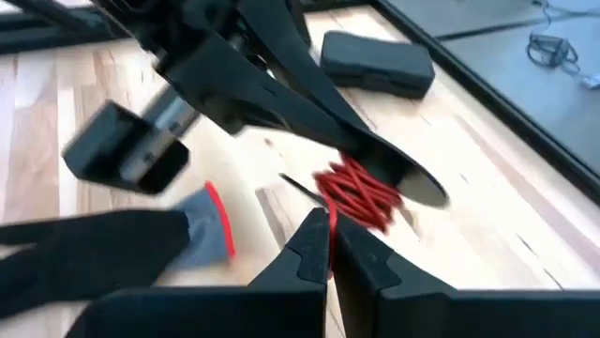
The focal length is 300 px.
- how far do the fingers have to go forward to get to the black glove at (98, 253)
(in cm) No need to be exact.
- ~11 centimetres
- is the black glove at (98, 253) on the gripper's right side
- nope
